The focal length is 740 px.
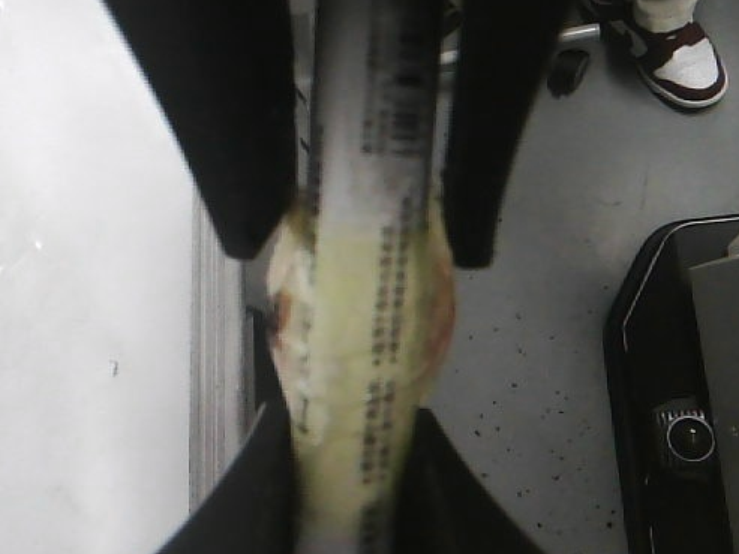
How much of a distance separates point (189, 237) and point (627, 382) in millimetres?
772

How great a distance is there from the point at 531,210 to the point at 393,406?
1034mm

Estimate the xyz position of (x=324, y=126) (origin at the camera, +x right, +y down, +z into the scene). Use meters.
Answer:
(-0.006, -0.019, 0.091)

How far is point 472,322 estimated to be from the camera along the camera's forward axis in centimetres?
108.0

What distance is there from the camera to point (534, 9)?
2.79 inches

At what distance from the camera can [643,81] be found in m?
1.100

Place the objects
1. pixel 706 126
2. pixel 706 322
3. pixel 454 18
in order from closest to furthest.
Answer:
pixel 454 18
pixel 706 322
pixel 706 126

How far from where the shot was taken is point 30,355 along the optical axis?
22.8 centimetres

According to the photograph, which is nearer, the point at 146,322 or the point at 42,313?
the point at 42,313

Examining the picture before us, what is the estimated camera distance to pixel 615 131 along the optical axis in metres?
1.098

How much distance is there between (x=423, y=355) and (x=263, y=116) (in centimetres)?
3.9

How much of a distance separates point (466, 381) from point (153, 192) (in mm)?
846

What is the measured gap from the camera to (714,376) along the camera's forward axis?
801 mm

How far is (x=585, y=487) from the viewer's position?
0.996m

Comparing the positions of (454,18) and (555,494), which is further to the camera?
(555,494)

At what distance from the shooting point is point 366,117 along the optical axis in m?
0.088

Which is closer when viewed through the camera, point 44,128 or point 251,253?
point 251,253

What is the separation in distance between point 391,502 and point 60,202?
7.24 inches

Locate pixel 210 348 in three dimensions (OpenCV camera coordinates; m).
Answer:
(-0.057, 0.026, 0.265)

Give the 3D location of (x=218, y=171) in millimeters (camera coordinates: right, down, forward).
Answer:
(-18, -13, 88)

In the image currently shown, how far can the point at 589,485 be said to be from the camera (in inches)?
39.16

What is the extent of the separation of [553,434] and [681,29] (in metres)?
0.579

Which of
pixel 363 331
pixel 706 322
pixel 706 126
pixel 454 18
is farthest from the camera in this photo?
pixel 706 126
